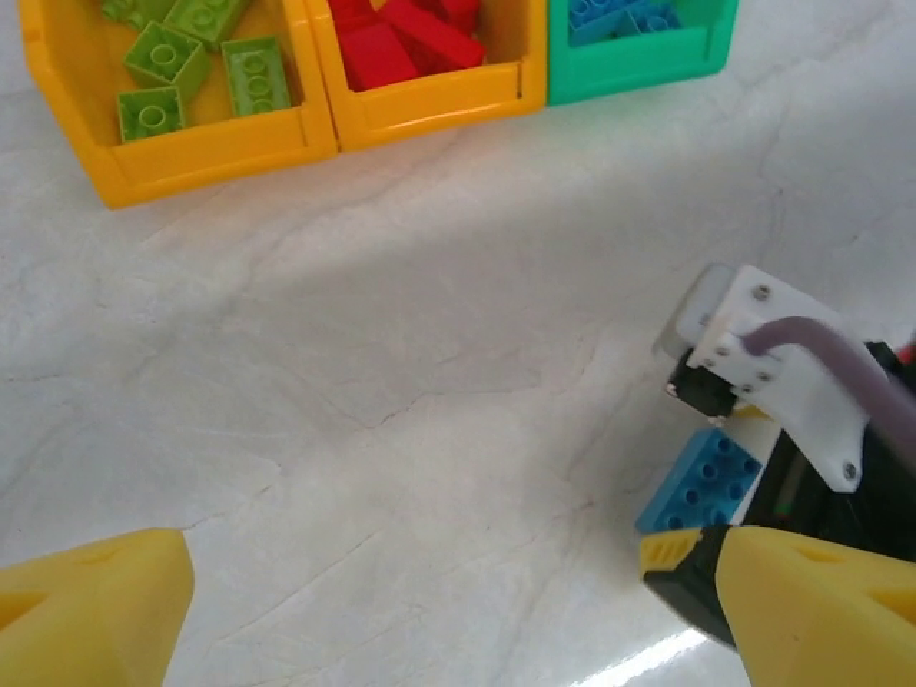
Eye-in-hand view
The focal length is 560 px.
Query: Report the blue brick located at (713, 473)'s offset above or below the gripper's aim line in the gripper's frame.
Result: In the gripper frame, the vertical correction needed to align with the blue brick located at (713, 473) is 10.7 centimeters down.
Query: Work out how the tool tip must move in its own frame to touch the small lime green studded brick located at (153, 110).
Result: Shift 15.8 centimeters to the left, 5.5 centimeters up and 25.5 centimeters forward.
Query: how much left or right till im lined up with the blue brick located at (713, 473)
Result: About 13.1 centimeters to the right, I think.
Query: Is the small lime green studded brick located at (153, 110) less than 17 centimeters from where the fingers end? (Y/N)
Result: N
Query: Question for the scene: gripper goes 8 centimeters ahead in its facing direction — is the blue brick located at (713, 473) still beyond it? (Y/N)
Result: Y
